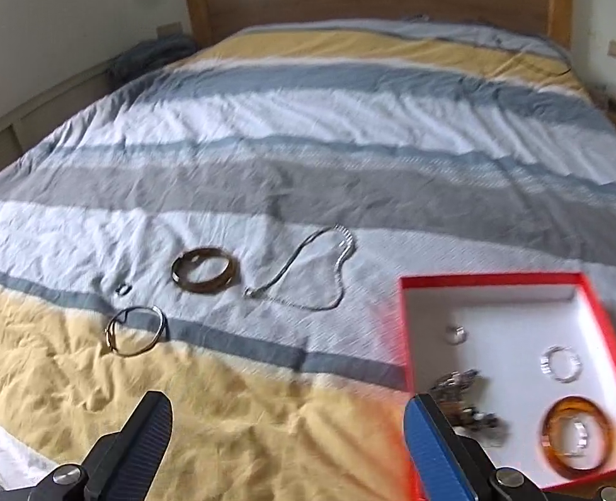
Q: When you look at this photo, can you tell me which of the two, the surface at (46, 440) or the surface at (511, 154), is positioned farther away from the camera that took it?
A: the surface at (511, 154)
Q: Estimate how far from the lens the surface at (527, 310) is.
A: 0.343 metres
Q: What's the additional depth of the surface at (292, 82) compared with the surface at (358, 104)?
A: 0.208 metres
